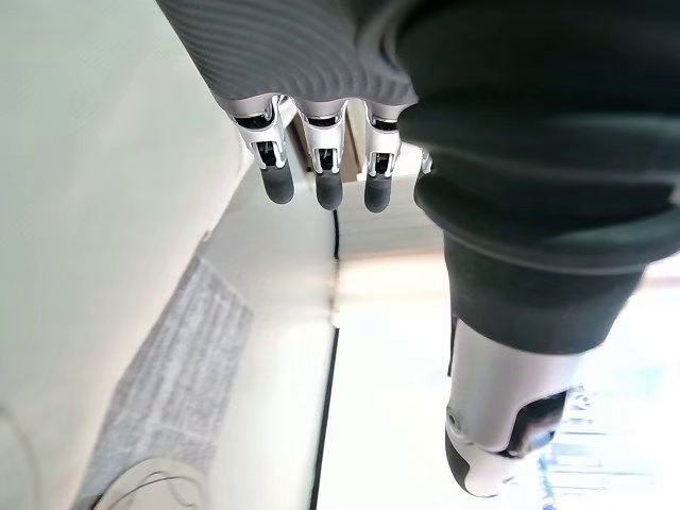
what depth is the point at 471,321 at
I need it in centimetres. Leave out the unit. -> 8.6
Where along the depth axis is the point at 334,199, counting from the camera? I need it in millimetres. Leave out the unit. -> 174
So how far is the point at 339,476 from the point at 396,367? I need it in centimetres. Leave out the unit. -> 69.9
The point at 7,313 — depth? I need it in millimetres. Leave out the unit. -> 244
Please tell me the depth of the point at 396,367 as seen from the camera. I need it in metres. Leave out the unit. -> 2.115
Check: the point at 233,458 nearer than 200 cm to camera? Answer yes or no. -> Yes.
